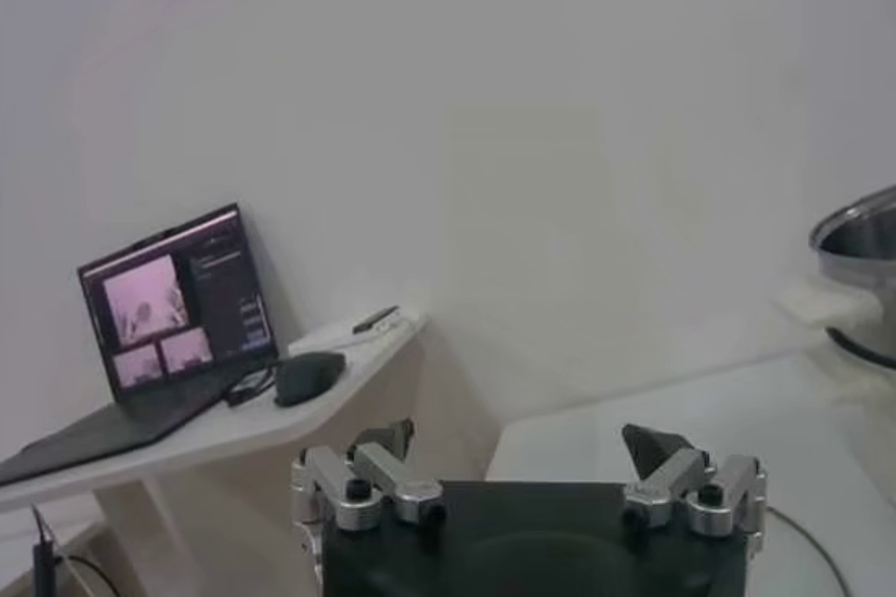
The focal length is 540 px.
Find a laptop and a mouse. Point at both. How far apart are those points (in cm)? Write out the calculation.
Laptop: at (174, 292), depth ≈ 87.6 cm
Mouse: at (310, 372), depth ≈ 57.4 cm
Difference in the image plane ≈ 34.6 cm
Depth difference = 87.6 - 57.4 = 30.2 cm
Total distance = sqrt(difference in the image plane^2 + depth difference^2) = sqrt(34.6^2 + 30.2^2) = 45.9 cm
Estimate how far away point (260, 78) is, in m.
0.78
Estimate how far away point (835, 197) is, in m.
0.66
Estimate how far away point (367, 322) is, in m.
0.76
